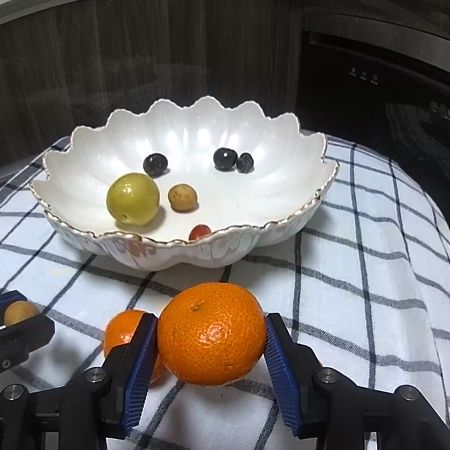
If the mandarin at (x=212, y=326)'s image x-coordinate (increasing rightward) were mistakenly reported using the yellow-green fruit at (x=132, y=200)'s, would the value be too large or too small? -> too small
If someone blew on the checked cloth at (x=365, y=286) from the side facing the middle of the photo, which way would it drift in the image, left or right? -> right
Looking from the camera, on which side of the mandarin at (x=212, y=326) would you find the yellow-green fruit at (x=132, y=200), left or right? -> left
